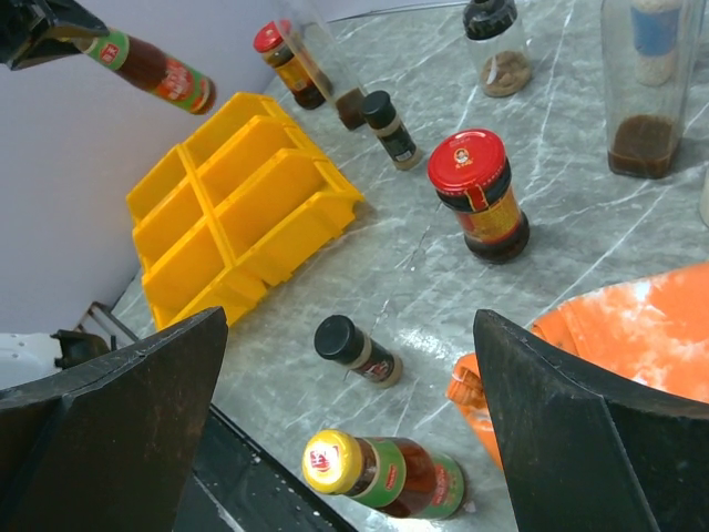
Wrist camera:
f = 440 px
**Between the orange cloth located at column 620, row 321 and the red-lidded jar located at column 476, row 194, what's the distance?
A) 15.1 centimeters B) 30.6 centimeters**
A)

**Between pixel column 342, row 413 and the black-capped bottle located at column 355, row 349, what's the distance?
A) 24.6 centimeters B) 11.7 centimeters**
B)

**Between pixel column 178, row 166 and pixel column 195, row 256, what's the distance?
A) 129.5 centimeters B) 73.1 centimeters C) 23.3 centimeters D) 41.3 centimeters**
C)

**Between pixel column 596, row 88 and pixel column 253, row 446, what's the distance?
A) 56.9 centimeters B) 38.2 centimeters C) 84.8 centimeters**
A)

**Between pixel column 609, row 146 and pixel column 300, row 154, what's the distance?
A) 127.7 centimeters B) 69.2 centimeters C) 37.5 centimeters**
C)

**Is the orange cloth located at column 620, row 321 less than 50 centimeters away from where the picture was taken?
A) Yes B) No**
A)

